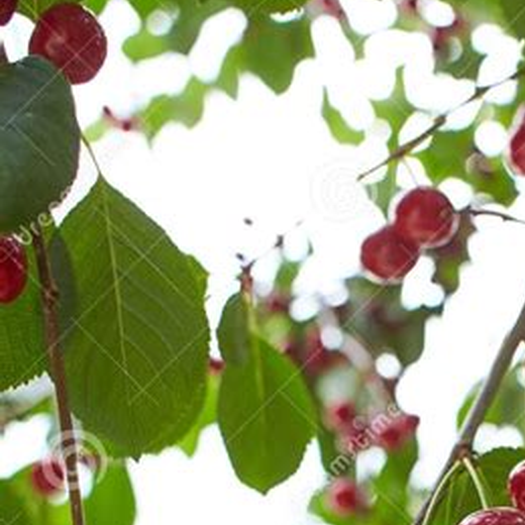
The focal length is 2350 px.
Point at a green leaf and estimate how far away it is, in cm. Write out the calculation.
Position in the image: (132, 326)
Edge pixels: (108, 184), (152, 451)
Apparent size = √((152 − 108)² + (451 − 184)²) = 271 px
Actual size ≈ 5.4 cm
Depth = focal length × actual size ÷ apparent size = 2350 × 5.4 ÷ 271 = 46.8 cm
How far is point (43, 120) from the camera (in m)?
0.420
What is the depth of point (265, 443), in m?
0.567
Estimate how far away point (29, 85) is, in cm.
42.5
